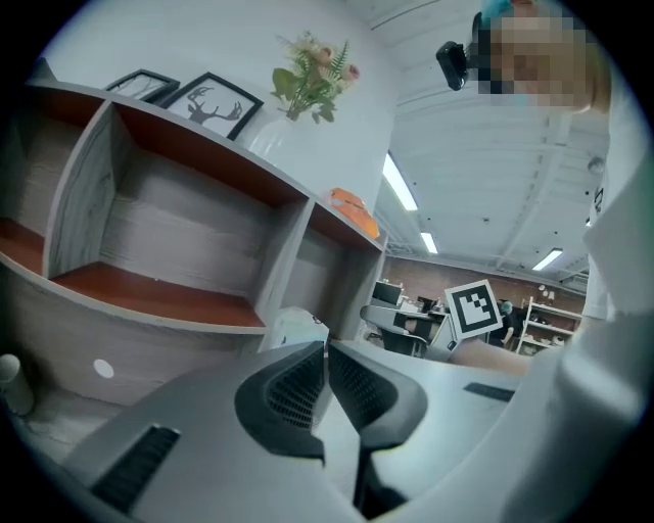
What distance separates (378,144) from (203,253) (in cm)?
73.1

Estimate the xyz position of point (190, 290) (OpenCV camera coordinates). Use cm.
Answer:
(-23.6, 4.9, 21.3)

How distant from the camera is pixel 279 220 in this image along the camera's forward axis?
0.911 ft

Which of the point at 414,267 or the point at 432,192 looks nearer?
the point at 432,192

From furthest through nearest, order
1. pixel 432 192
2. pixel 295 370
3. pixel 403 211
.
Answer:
pixel 403 211
pixel 432 192
pixel 295 370

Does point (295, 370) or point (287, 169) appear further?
point (287, 169)

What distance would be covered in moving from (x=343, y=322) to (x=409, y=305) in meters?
2.30

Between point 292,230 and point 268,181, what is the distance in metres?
0.08

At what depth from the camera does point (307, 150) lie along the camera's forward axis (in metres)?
0.34

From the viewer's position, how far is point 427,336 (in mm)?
168

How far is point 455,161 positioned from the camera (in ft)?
4.61

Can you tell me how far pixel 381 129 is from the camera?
554 millimetres

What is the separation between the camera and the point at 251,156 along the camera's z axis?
158mm

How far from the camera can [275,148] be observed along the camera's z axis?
210 mm

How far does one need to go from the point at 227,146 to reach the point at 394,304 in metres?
2.65

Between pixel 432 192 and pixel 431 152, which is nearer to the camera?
pixel 431 152

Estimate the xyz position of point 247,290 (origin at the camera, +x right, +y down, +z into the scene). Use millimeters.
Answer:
(-165, 59, 297)

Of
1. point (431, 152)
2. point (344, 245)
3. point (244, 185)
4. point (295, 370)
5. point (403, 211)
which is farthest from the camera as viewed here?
point (403, 211)

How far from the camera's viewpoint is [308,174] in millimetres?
359

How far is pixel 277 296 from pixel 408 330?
7.49 inches

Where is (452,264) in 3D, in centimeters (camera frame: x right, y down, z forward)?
(362.9, 5.6, 377.0)

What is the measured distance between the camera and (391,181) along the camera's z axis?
1.69 meters

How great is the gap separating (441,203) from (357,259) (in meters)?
2.87
